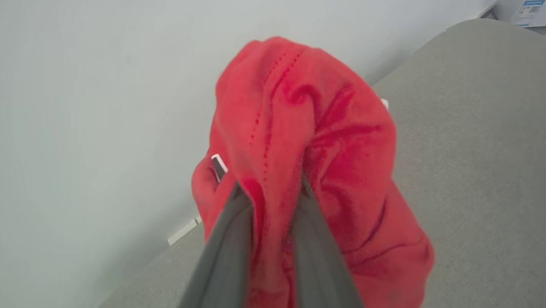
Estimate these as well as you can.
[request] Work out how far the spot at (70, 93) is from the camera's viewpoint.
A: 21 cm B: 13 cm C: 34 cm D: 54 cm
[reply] C
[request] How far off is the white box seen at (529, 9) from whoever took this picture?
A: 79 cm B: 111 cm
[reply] A
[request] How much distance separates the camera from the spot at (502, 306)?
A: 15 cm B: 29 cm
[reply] B
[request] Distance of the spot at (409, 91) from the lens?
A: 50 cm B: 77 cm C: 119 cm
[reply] A
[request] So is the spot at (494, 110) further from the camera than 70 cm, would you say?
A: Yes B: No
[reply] B
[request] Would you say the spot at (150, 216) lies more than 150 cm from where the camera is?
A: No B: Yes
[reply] A
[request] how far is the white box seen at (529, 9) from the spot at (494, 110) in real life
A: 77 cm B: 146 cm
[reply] A
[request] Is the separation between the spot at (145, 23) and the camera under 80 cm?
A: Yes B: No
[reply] A
